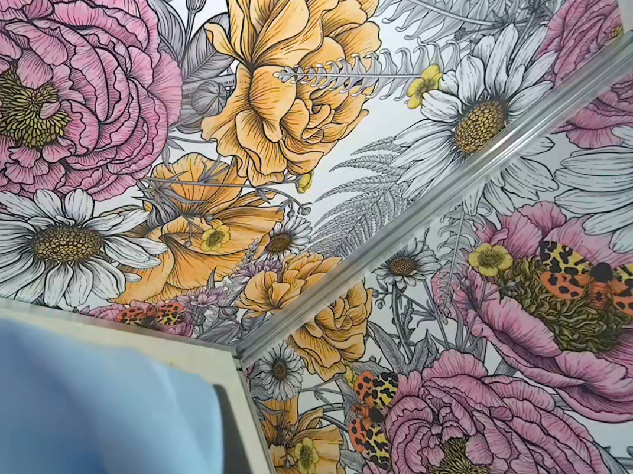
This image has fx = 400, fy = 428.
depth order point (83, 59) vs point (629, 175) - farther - point (629, 175)
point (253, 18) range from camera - 18.1in
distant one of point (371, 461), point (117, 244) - point (371, 461)
